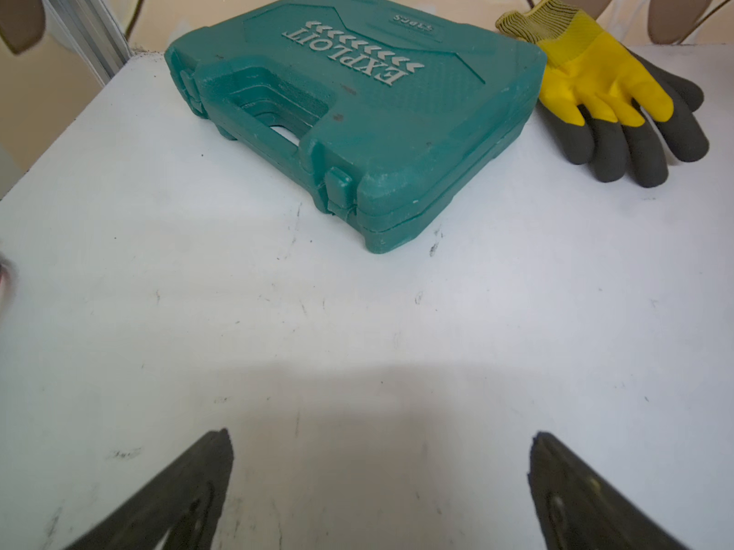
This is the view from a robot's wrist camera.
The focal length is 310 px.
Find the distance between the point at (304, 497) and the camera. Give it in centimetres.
12.9 centimetres
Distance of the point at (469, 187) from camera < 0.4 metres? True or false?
True
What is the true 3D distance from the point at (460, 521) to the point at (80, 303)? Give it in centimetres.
22.7 centimetres
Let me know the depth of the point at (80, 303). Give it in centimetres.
18.6 centimetres
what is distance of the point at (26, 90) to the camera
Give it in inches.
12.0 inches
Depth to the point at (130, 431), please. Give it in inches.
5.8 inches
